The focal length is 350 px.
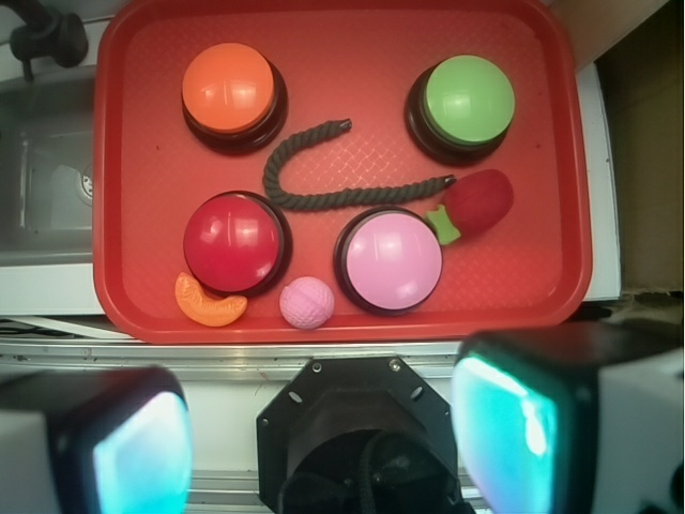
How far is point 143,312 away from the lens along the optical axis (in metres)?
0.286

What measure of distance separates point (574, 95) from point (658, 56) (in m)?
0.079

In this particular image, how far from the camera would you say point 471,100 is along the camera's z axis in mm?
262

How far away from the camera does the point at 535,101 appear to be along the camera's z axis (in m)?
0.301

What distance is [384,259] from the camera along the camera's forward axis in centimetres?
25.9

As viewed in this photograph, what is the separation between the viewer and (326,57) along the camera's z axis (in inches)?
11.70

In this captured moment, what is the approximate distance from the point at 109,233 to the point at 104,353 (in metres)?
0.099

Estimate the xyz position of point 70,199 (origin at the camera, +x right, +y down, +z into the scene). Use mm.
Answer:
(-219, -54, 290)

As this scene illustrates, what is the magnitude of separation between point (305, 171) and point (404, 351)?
0.167 m

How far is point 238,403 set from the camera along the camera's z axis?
282 millimetres

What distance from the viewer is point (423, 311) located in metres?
0.292

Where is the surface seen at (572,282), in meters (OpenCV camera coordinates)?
(0.207, 0.017, 0.285)

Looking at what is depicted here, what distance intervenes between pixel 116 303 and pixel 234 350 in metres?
0.103

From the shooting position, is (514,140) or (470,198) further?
(514,140)

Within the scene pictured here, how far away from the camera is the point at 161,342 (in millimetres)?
276

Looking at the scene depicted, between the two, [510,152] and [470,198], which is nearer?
[470,198]

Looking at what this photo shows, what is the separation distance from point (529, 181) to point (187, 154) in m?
0.292

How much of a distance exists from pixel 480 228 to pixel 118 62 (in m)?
0.331

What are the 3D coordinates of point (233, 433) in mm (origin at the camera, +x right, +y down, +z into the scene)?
(-74, 138, 281)

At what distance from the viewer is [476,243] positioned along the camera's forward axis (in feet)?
0.963
